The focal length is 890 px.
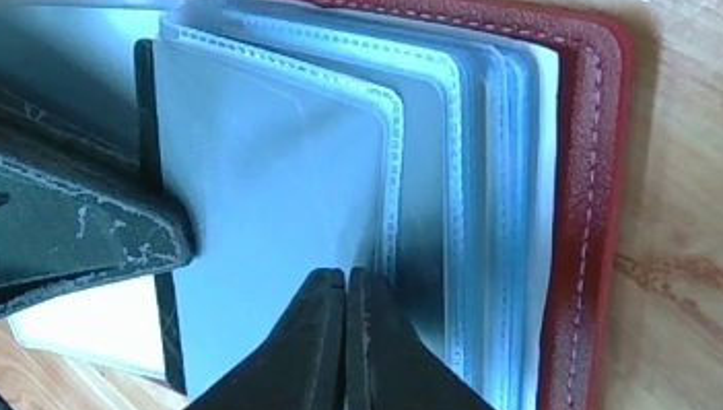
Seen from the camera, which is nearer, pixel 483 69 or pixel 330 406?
pixel 330 406

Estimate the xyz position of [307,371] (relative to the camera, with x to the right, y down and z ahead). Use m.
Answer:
(-0.006, 0.018, 0.098)

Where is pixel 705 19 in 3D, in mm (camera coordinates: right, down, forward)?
(44, -24, 114)

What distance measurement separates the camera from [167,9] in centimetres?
15.9

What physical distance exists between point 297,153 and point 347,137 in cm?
1.2

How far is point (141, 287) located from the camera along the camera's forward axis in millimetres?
191

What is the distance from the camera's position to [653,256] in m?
0.131

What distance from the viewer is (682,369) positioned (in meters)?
0.135

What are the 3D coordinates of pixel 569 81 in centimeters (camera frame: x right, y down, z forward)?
(3.0, -1.8, 12.6)

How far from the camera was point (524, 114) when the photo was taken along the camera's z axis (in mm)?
126

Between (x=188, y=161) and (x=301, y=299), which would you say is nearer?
(x=301, y=299)

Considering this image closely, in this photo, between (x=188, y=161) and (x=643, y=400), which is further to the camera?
(x=188, y=161)

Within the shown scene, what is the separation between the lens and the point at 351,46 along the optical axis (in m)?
0.139

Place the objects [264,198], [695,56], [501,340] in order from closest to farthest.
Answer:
[695,56]
[501,340]
[264,198]

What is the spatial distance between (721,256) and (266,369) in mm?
67

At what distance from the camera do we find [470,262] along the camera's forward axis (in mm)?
137

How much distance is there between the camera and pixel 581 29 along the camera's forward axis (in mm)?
124

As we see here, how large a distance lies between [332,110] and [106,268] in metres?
0.062

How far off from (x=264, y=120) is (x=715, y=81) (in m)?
0.073

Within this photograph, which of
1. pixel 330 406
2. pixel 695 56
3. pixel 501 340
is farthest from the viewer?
pixel 501 340

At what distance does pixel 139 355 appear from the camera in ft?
0.664

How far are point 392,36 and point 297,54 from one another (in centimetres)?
1.8

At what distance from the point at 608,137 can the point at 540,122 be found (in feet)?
0.033
